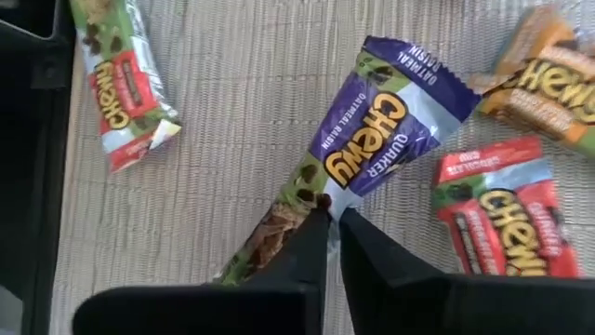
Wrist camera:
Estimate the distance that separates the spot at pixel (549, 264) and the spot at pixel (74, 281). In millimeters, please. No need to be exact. It's about 207mm.
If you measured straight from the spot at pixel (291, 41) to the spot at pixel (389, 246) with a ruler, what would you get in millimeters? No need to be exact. Close to 96mm.
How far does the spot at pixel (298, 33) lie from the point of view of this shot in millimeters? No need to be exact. Around 129mm.
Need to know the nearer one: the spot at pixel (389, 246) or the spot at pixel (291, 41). Going with the spot at pixel (389, 246).
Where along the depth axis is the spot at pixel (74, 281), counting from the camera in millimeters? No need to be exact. Maybe 154mm.
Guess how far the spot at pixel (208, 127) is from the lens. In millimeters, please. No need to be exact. 137mm.
